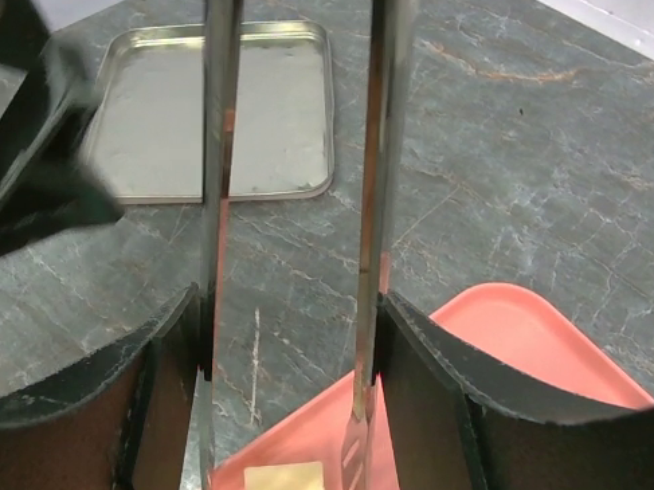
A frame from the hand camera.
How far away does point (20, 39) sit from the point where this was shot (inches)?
6.2 inches.
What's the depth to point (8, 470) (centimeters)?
4.8 centimeters.
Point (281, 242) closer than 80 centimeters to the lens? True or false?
True.
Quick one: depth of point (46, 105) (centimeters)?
14.0 centimeters.
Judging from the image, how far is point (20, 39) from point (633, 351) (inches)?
12.5 inches.
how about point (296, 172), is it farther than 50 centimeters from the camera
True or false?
False.
